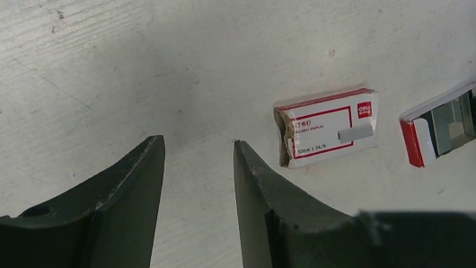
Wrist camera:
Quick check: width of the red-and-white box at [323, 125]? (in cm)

~4.0 cm.

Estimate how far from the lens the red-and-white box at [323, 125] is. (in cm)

~21.7 cm.

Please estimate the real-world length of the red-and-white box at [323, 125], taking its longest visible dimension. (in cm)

~6.4 cm.

